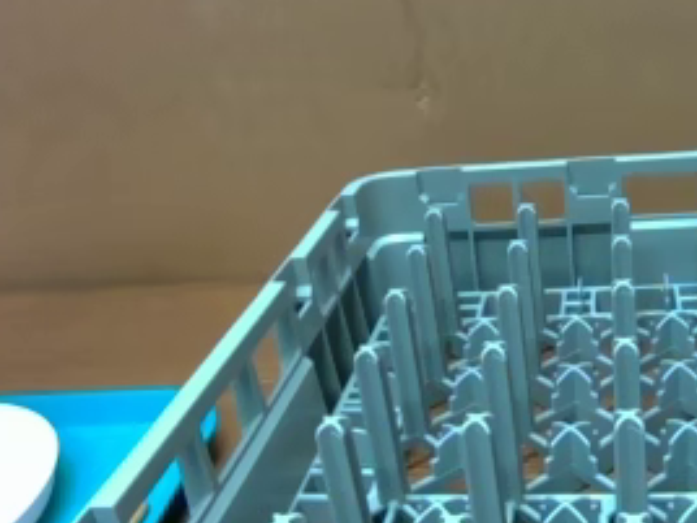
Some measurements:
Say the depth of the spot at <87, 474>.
456 mm
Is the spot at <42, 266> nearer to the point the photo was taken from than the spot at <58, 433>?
no
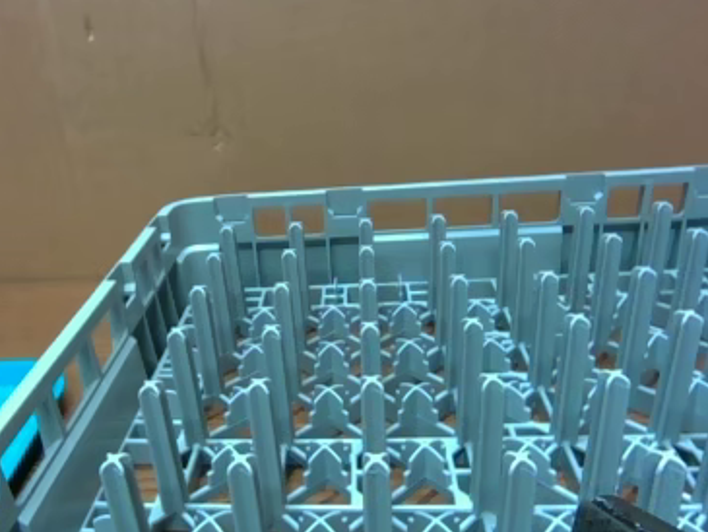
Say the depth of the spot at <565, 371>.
353 mm
